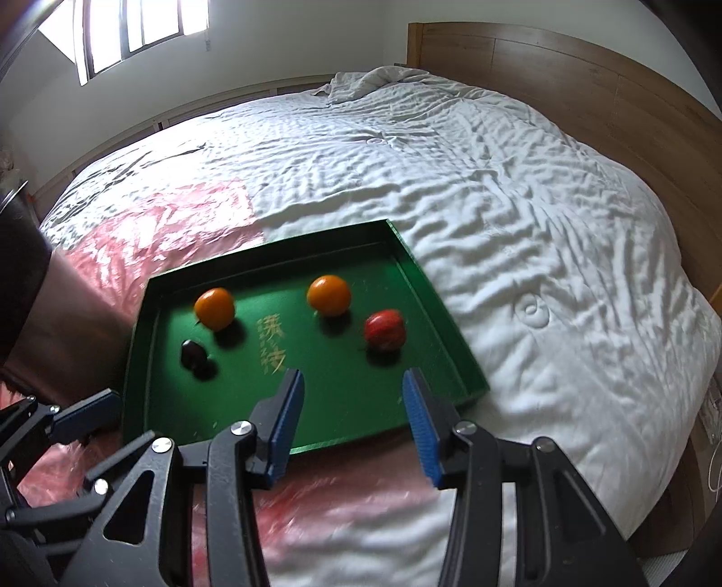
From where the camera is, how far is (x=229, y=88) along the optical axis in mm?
1269

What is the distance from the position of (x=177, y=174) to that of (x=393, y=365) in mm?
625

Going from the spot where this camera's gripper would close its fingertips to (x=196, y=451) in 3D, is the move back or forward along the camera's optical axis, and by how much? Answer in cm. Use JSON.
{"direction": "back", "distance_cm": 6.3}

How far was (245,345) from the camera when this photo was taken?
9.59 inches

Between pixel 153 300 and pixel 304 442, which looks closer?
pixel 304 442

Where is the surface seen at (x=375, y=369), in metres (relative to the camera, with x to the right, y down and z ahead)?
(0.018, 0.056, 0.229)

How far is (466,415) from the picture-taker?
188mm

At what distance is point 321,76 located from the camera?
1.428m

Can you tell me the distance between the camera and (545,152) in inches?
16.18

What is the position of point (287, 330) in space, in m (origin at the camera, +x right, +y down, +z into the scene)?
(-0.062, 0.026, 0.255)

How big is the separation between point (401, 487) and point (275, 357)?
151mm

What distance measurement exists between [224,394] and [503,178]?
55.8 cm

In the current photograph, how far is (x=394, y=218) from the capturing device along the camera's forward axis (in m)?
0.349

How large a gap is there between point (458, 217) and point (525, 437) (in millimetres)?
277

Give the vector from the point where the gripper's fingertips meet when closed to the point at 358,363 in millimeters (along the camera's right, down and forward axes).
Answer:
(3, 15, 104)

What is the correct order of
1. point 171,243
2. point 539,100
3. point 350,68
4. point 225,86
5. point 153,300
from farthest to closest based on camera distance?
point 350,68 > point 225,86 > point 539,100 > point 171,243 > point 153,300

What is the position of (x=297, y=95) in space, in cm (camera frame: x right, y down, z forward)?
(-25.4, -94.0, 98.9)

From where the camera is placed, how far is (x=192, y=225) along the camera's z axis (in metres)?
0.344

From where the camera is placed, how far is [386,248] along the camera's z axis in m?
0.323

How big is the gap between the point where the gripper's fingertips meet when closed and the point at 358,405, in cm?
9.1

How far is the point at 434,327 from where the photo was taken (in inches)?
9.89

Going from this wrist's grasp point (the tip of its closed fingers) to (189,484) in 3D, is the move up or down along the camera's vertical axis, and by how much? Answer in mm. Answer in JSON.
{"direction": "down", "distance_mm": 20}

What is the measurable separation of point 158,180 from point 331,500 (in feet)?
2.303

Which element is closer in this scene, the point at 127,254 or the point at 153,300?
the point at 153,300

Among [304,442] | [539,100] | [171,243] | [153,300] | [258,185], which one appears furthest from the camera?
[539,100]

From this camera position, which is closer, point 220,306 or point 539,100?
point 220,306

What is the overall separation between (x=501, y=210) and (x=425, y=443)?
370 millimetres
